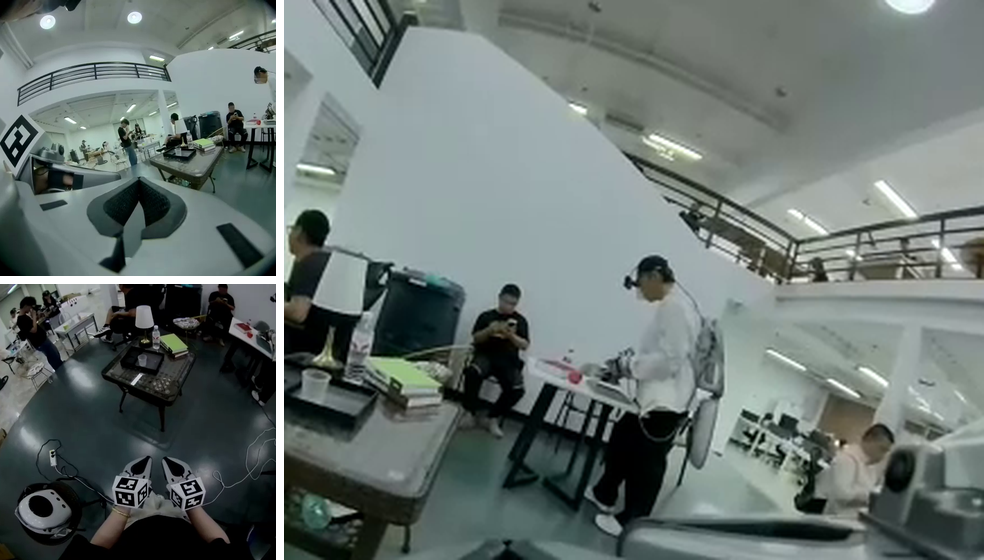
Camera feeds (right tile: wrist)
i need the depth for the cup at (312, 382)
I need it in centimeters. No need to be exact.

49

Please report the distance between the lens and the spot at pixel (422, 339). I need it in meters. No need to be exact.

2.07

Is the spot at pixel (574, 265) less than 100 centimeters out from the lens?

no

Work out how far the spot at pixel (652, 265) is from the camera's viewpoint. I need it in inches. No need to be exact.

86

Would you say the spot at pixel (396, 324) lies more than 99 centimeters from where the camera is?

yes

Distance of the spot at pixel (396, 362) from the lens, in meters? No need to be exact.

0.92

